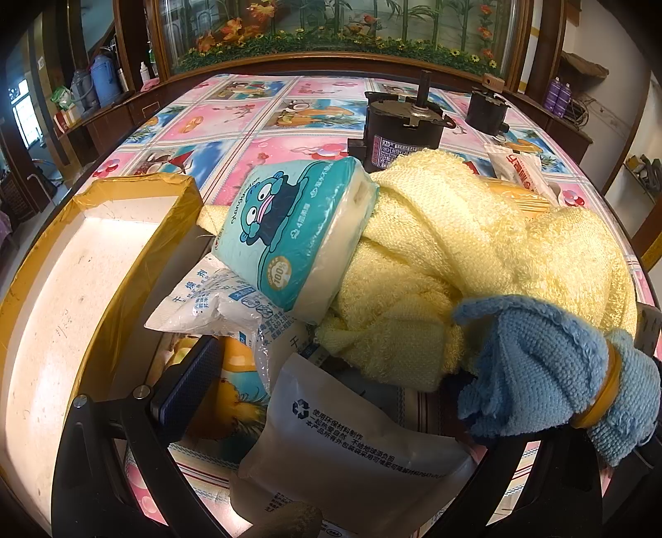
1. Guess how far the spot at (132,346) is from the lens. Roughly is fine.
9 centimeters
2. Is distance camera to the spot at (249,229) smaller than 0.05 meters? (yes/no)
no
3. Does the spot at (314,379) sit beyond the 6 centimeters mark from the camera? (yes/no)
yes
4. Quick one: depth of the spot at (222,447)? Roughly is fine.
8 centimeters
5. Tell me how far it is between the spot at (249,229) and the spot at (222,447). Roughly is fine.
9 centimeters
